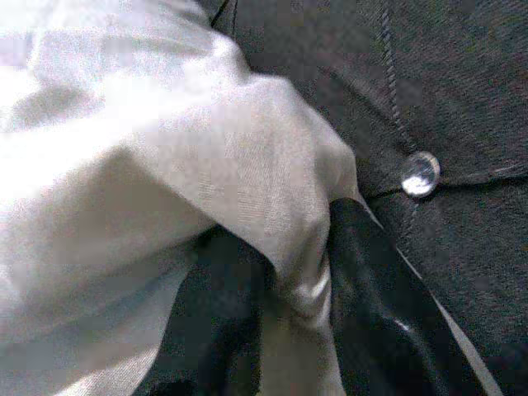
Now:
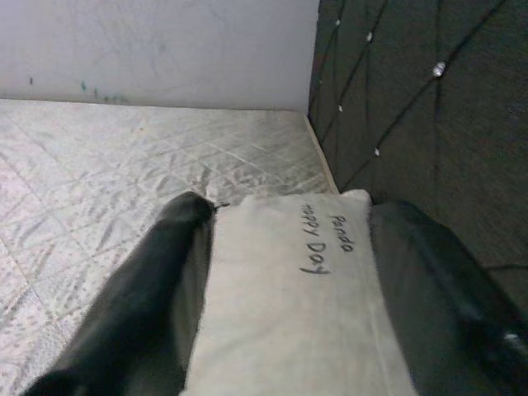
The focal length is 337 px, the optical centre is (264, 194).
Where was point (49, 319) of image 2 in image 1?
out of view
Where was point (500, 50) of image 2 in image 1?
out of view
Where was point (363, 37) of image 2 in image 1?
out of view
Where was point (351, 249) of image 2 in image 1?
out of view
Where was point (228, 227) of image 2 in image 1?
out of view
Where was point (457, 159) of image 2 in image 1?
out of view
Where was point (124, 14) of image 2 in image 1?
out of view
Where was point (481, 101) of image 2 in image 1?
out of view
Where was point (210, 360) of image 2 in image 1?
out of view
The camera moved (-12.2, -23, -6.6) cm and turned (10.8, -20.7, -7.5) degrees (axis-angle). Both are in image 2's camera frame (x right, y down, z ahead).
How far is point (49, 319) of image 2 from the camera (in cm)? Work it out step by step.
In image 1: out of view, so can't triangulate
Estimated depth ≈ 51.2 cm
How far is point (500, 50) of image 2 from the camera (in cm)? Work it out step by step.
In image 1: out of view, so can't triangulate
Estimated depth ≈ 33.5 cm
